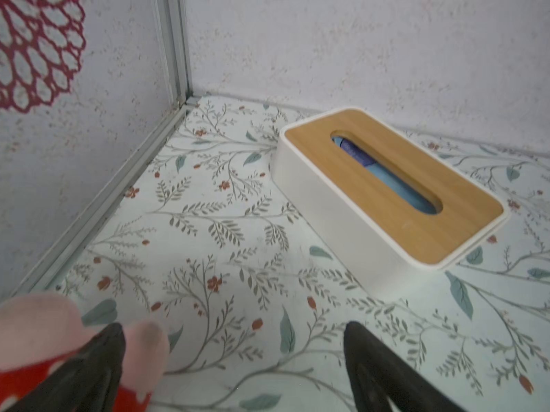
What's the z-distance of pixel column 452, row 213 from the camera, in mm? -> approx. 194 mm
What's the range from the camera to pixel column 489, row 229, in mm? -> approx. 188 mm
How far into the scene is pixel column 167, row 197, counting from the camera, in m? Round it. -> approx. 0.24 m
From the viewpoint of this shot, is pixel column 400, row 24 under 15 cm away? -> no
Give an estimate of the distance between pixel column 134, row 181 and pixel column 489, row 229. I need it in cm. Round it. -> approx. 33 cm
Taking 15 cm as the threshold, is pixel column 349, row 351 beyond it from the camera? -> no
